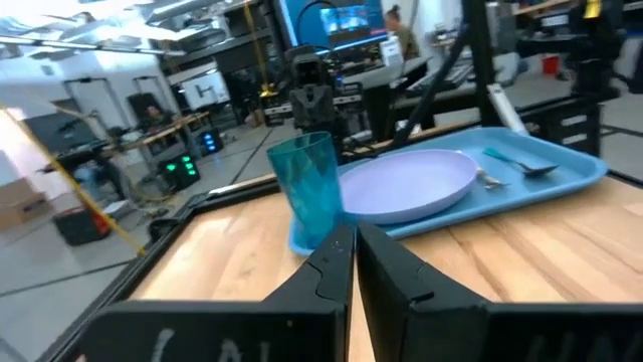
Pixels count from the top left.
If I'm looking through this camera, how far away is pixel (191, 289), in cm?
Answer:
47.8 cm
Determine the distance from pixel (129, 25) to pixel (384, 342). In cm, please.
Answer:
651.3 cm
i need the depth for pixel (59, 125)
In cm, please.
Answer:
395.1 cm
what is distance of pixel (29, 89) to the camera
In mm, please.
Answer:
4486 mm
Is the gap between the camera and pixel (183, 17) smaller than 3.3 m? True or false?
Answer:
False
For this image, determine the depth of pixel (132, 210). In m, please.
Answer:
4.284 m
